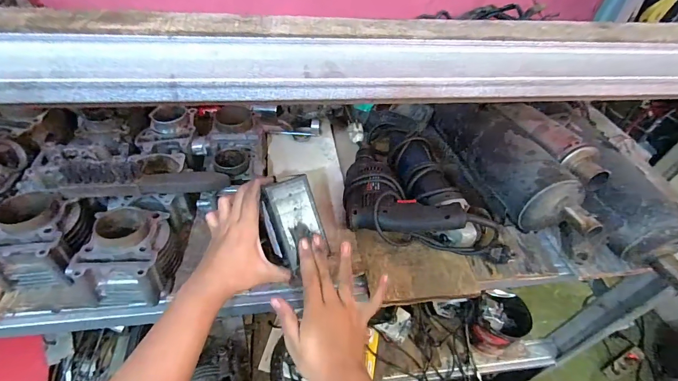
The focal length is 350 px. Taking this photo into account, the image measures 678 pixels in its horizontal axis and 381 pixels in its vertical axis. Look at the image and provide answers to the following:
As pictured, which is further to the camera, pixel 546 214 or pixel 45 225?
pixel 546 214

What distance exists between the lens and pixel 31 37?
0.215 meters

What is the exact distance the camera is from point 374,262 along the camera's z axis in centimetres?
56.7

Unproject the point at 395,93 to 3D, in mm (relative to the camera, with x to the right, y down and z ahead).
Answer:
(41, -71, 254)

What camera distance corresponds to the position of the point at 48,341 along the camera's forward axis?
82.5 centimetres

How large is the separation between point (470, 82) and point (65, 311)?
584 millimetres

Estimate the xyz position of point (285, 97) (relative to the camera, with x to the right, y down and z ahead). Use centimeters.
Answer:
(-3.8, -6.5, 24.4)

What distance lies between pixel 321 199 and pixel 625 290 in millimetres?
791

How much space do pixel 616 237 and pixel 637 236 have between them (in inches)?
1.17

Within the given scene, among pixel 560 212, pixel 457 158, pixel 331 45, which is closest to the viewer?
pixel 331 45

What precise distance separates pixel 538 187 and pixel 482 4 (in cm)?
53.2

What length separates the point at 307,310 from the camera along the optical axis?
42.8 centimetres

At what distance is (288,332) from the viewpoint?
0.419 meters

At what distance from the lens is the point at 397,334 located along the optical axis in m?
1.007

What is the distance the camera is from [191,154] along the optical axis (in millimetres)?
654

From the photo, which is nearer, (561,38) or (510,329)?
(561,38)

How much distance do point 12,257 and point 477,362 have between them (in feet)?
3.632

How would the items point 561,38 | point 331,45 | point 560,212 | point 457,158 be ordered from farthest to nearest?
point 457,158 > point 560,212 > point 561,38 > point 331,45

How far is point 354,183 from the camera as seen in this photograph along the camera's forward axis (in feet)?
1.986

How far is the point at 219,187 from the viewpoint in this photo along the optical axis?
558 mm

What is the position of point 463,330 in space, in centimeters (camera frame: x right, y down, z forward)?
(36.7, 41.4, 104.0)

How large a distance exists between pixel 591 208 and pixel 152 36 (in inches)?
27.52

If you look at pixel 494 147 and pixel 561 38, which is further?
pixel 494 147
